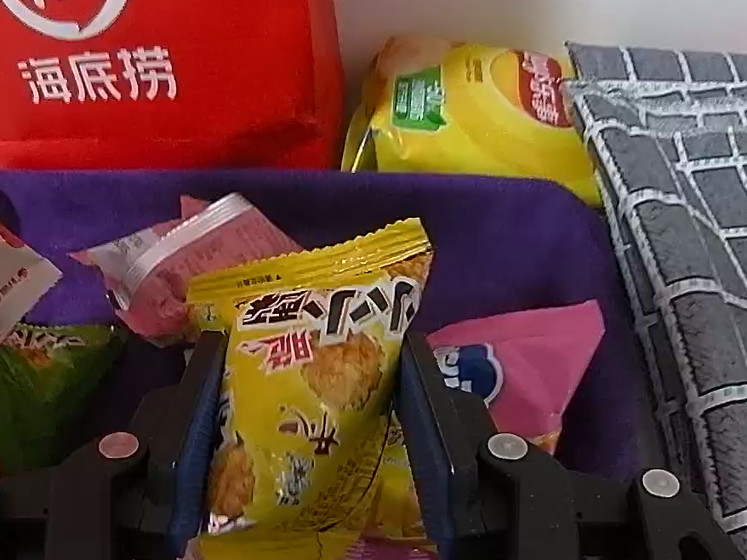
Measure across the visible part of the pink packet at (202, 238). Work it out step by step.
True size ≈ 6.8 cm
Opposite edges: (115, 306), (250, 202)
Apparent size = sqrt((250 - 115)^2 + (306 - 202)^2) = 170 px
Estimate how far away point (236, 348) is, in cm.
10.9
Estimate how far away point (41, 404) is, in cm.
17.1
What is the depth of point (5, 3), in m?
0.207
